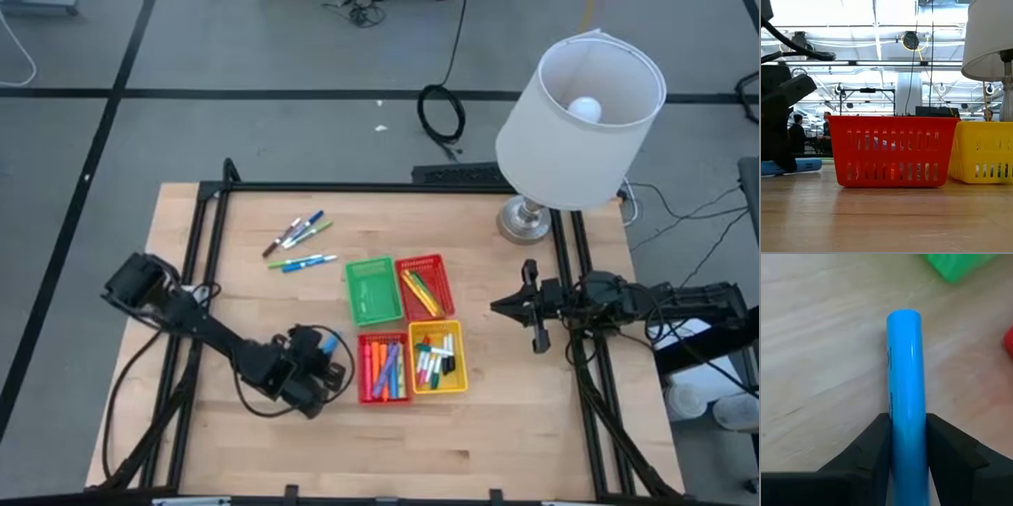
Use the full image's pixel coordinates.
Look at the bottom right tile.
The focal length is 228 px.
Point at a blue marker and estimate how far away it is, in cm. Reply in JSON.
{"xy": [903, 380], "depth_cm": 9.4}
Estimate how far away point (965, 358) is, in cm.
12.4
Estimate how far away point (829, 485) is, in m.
0.036
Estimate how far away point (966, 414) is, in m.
0.117
